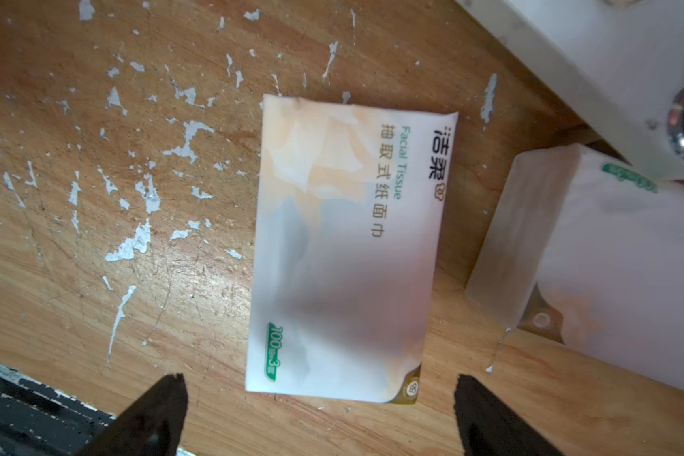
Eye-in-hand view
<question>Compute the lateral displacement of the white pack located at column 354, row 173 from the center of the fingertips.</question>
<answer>Centering the tool tip on the white pack located at column 354, row 173 calls for a sideways translation of 1.3cm to the right.</answer>
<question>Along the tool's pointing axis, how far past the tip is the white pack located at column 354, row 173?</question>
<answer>To be level with the white pack located at column 354, row 173, the gripper must still advance 6.2cm.</answer>
